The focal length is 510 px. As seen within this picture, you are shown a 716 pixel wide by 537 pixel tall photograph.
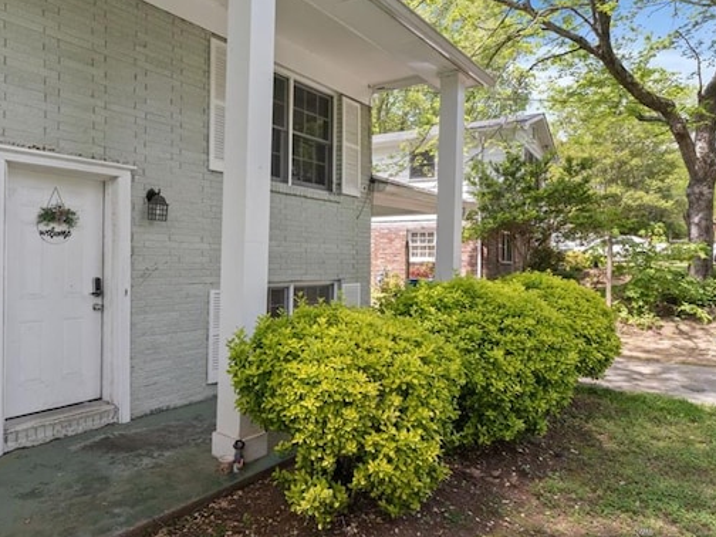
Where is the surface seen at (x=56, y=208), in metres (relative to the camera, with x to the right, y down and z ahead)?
(-2.45, -0.49, 4.02)

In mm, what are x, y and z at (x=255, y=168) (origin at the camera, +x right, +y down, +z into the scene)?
(-715, -692, 3514)

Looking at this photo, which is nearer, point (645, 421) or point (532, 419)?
point (532, 419)

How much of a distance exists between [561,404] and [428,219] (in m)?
12.7

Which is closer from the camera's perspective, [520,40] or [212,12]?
[212,12]

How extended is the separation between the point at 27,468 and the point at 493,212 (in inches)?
505

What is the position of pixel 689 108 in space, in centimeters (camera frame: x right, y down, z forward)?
(715, -346, 1163)

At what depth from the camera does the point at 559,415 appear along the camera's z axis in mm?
5250

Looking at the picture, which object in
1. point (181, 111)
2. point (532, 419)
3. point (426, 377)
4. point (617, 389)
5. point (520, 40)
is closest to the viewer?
point (426, 377)

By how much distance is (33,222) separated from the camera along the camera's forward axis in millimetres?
3877

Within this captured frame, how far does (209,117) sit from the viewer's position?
5117 mm

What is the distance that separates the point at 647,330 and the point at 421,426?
1009 centimetres

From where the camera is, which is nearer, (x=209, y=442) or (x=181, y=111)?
(x=209, y=442)

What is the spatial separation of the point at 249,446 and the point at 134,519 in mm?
942

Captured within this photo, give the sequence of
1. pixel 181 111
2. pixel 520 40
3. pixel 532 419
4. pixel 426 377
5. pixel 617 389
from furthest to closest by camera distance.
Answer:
1. pixel 520 40
2. pixel 617 389
3. pixel 181 111
4. pixel 532 419
5. pixel 426 377

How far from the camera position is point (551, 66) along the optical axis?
12552 millimetres

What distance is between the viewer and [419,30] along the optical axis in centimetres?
537

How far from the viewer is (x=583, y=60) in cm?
1258

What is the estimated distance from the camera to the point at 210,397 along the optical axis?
5229 mm

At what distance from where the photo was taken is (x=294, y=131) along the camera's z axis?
638cm

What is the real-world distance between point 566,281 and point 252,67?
14.3 feet

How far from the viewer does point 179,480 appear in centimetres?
332

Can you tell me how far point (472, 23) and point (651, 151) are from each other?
60.2 ft
